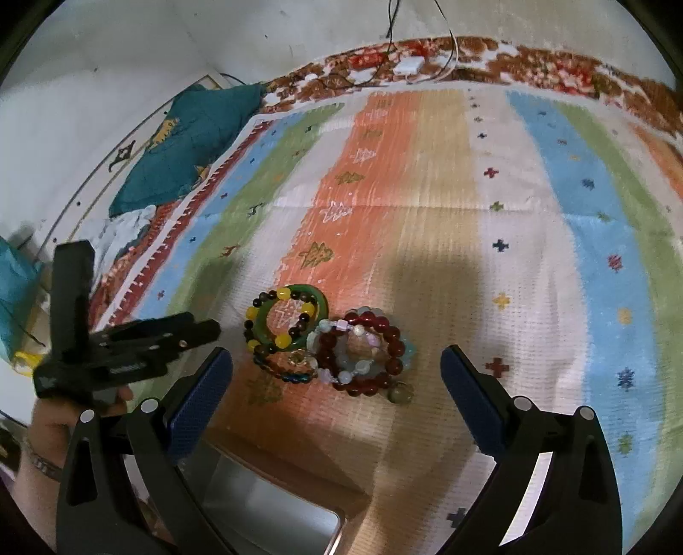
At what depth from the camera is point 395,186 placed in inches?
12.23

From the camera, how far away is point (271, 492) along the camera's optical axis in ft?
0.520

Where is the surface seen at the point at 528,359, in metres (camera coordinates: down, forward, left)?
(0.060, 0.156, -0.144)

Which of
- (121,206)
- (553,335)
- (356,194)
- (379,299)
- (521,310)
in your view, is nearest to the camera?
(553,335)

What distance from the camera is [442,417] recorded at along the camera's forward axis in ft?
0.525

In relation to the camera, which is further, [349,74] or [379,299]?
[349,74]

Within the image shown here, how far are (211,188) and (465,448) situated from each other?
630mm

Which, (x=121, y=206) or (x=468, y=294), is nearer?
(x=468, y=294)

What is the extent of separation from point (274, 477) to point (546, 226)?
31.4cm

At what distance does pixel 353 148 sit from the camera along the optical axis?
397 millimetres

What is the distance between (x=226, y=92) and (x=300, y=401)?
1022 millimetres

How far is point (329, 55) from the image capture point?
723 mm

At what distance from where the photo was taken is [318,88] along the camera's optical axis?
0.665 metres

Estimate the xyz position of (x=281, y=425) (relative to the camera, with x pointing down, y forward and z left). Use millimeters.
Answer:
(125, 197, 50)

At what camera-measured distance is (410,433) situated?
0.532 feet

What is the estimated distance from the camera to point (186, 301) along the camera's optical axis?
32.5 centimetres

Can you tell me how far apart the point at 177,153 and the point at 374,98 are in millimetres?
540

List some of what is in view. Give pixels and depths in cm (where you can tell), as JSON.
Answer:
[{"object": "open metal tin", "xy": [272, 507]}, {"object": "charger", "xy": [408, 64], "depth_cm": 56.3}]
